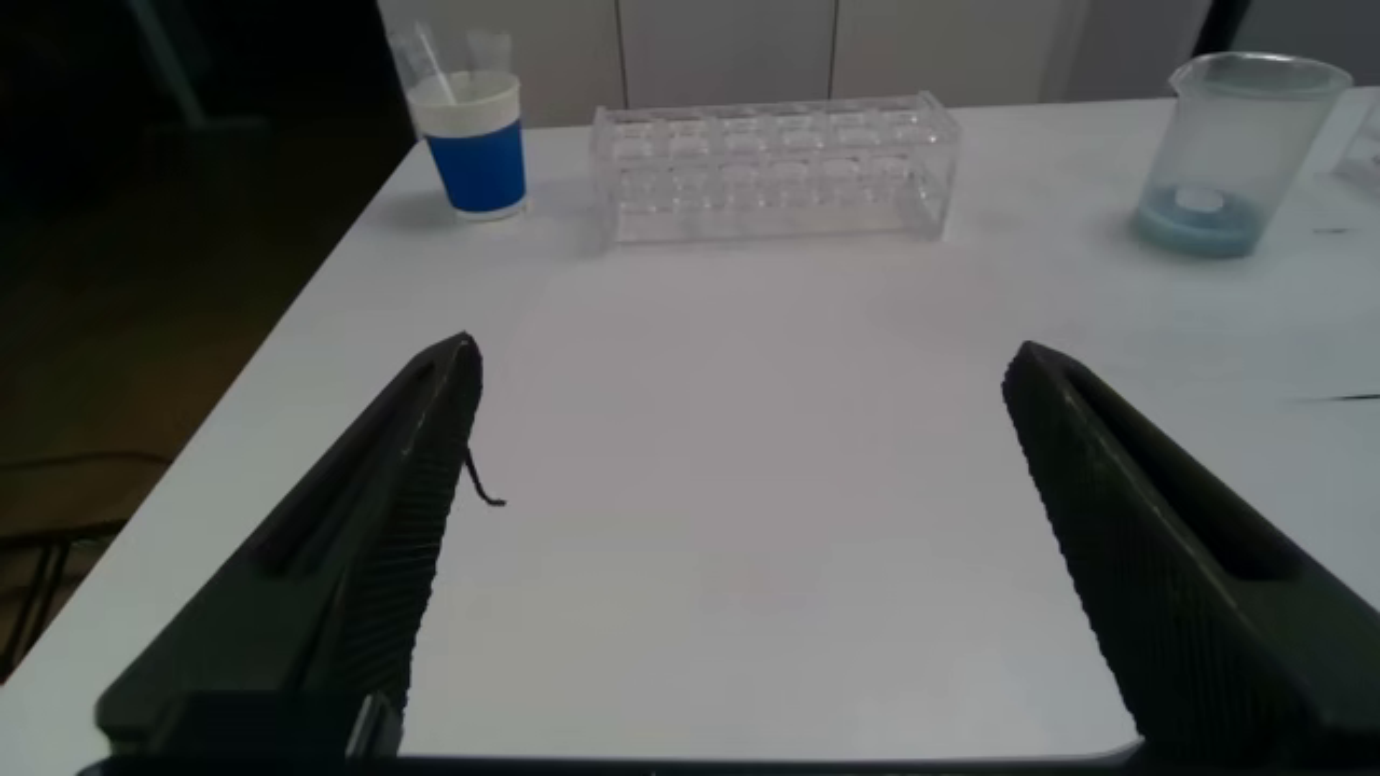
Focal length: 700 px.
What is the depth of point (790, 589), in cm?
28.1
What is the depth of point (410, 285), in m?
0.469
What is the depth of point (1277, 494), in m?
0.302
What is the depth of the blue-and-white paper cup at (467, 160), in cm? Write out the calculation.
Physical size: about 10.5 cm
Edge pixels: (462, 71), (471, 218)
Apparent size = sqrt((471 - 462)^2 + (218 - 71)^2) = 147 px
Depth = focal length * physical size / apparent size = 700 * 10.5 / 147 = 50.0 cm
